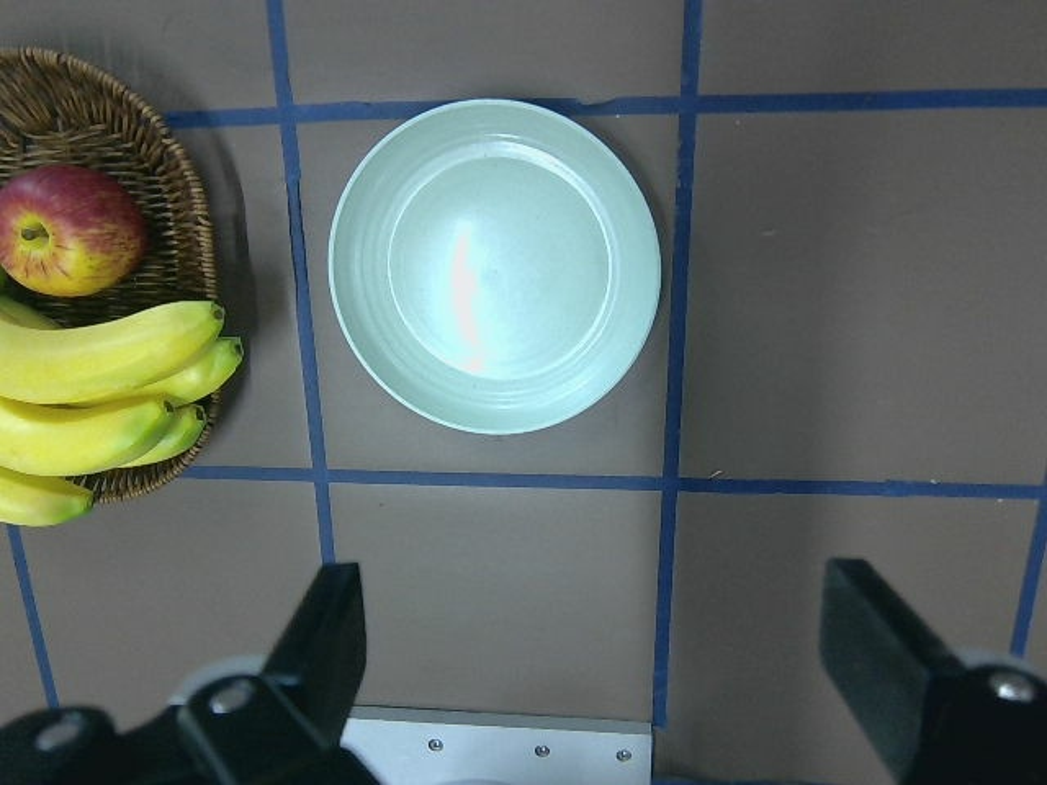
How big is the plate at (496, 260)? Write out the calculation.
Real span ≈ 19.8 cm
Opposite edges: (494, 100), (494, 432)
Apparent span = 432 - 100 = 332 px
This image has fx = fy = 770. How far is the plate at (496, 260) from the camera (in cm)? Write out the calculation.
Depth = focal length × real span / apparent span = 770 × 19.8 / 332 = 45.9 cm
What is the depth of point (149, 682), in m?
0.597
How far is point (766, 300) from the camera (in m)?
0.467
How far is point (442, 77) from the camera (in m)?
0.448
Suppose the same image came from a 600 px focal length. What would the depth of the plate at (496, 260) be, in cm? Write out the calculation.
Depth = focal length × real span / apparent span = 600 × 19.8 / 332 = 35.8 cm
